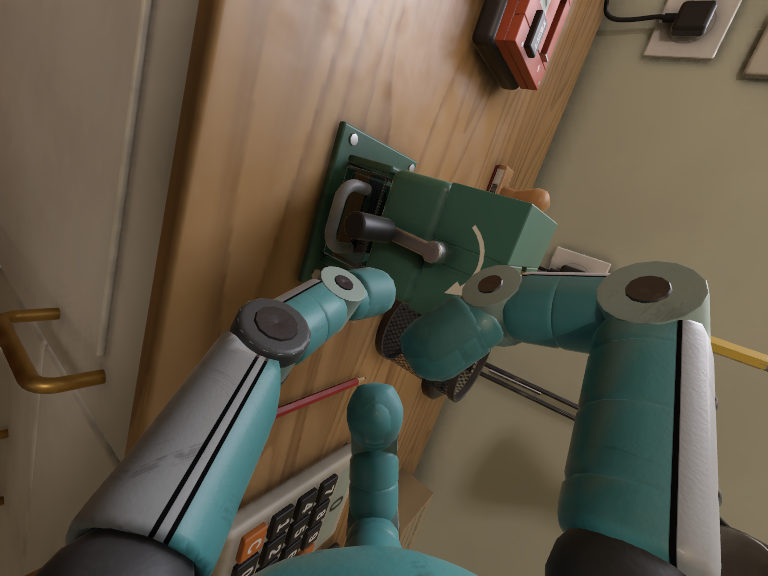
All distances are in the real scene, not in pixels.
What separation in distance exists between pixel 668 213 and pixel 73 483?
0.751 metres

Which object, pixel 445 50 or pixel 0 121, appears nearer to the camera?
pixel 445 50

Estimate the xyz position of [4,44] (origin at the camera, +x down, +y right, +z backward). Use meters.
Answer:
(-0.239, -0.372, -0.345)

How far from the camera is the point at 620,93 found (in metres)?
0.543

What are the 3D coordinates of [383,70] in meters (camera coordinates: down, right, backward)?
(-0.146, 0.000, -0.236)

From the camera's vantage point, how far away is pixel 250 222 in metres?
0.202

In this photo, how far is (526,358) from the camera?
63.1cm

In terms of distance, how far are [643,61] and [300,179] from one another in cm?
60.1

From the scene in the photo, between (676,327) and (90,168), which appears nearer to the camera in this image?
(676,327)

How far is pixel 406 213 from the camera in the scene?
209mm

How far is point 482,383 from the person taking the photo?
67.7cm

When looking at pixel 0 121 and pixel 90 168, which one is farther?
pixel 0 121

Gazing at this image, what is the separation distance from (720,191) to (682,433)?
622 mm

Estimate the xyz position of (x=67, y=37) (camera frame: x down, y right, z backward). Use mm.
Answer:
(-174, -220, -245)

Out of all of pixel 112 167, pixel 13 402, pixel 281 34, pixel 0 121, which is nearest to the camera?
pixel 281 34

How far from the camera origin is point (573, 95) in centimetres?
57.8

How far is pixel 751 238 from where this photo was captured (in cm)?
46.7

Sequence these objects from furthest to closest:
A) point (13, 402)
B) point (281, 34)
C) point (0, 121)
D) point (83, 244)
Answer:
1. point (13, 402)
2. point (0, 121)
3. point (83, 244)
4. point (281, 34)

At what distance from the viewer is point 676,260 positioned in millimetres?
511

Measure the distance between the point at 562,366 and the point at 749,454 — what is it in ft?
0.799

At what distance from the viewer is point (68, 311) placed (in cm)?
26.0

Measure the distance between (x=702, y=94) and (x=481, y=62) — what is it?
1.296 ft

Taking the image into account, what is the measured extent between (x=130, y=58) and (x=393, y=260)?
0.180 metres
